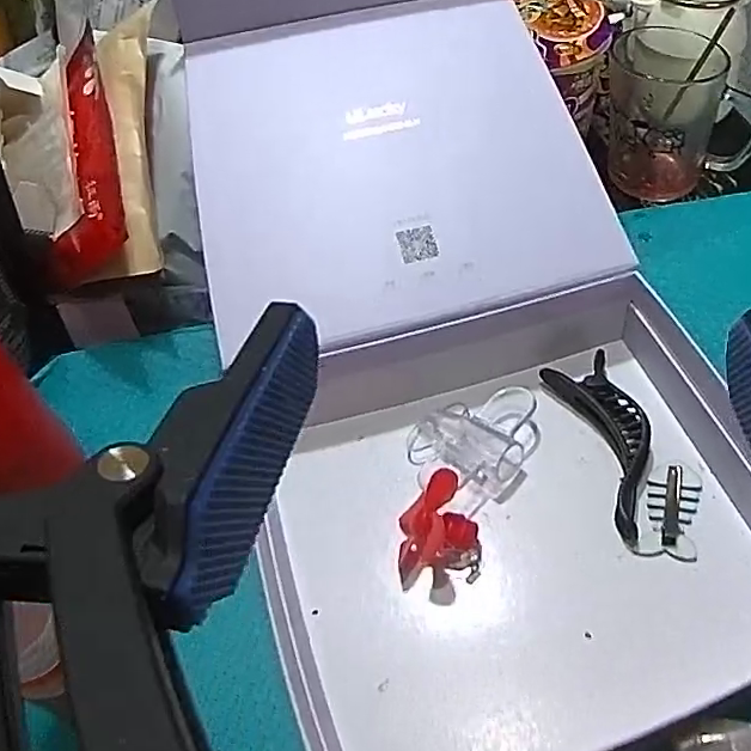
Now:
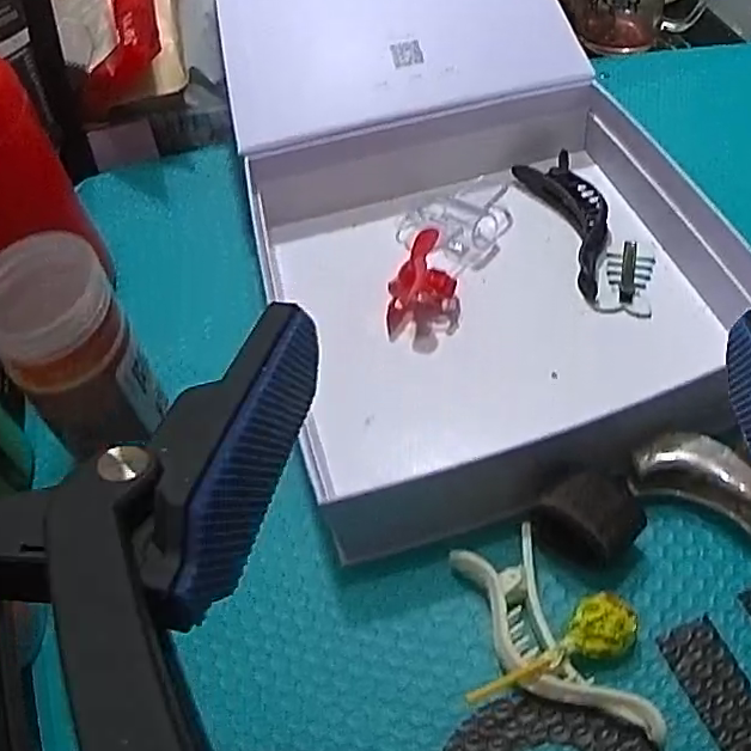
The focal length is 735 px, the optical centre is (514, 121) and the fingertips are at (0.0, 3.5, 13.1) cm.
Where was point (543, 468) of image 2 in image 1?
out of view
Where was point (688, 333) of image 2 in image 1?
[740, 583]
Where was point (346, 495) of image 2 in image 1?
out of view
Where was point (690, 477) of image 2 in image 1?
out of view
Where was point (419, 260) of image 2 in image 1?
[434, 504]
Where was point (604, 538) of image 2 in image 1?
out of view
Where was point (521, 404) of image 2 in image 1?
[552, 672]
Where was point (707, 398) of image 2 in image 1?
out of view
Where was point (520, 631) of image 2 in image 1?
out of view
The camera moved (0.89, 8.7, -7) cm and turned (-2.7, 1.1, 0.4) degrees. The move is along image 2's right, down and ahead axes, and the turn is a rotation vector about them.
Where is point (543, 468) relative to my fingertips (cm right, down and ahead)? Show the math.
In image 1: out of view, so can't triangulate
Depth ~ 26.8 cm
Right of the camera ~ 1.2 cm
Down from the camera ~ 13.7 cm
From the fingertips = (right, down, depth) - fingertips = (1.2, 13.7, 26.8) - (0.0, 3.5, 13.1) = (1.2, 10.2, 13.7) cm
Would the fingertips close on that exact spot? no
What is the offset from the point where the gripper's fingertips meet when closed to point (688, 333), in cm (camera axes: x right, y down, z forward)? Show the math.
In image 1: (740, 583)
Lens distortion: too large to triangulate
Depth ~ 36.2 cm
Right of the camera ~ 9.0 cm
Down from the camera ~ 11.0 cm
From the fingertips = (right, down, depth) - fingertips = (9.0, 11.0, 36.2) - (0.0, 3.5, 13.1) = (9.0, 7.5, 23.1) cm
Would the fingertips close on that exact spot? no
